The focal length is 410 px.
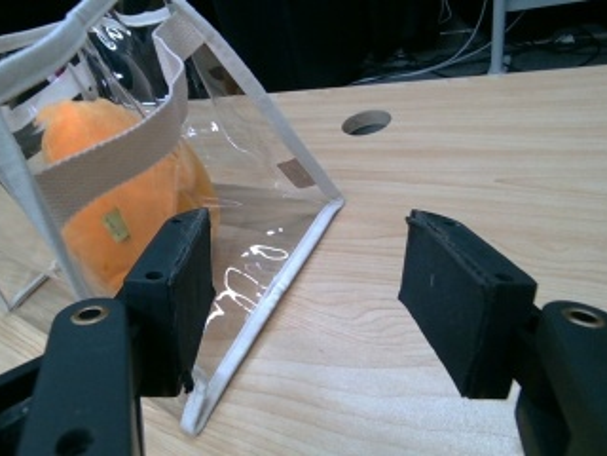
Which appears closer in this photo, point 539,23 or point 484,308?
point 484,308

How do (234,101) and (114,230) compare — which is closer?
(114,230)

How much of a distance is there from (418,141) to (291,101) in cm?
19.9

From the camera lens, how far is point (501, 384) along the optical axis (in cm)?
7.9

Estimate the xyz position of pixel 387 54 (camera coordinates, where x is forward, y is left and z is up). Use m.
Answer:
(2.048, -0.409, 0.851)

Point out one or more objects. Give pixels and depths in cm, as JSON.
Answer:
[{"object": "round orange plush toy", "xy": [147, 200], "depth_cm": 23.9}, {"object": "pale wood-grain tabletop", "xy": [537, 162], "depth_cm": 31.5}]

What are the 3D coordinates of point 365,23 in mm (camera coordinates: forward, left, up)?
(1964, -287, 964)

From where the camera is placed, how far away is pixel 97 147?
16.6 cm

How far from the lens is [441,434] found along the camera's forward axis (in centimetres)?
19.5

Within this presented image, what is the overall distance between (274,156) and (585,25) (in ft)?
6.546

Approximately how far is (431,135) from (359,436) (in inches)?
10.53

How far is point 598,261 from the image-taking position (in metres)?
0.242

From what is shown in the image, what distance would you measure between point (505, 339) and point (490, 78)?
416mm

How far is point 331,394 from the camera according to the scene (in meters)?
0.222

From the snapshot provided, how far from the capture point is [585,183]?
0.287 m

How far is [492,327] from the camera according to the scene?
0.245 ft

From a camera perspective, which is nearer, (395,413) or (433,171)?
(395,413)

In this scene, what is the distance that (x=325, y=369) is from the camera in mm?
233
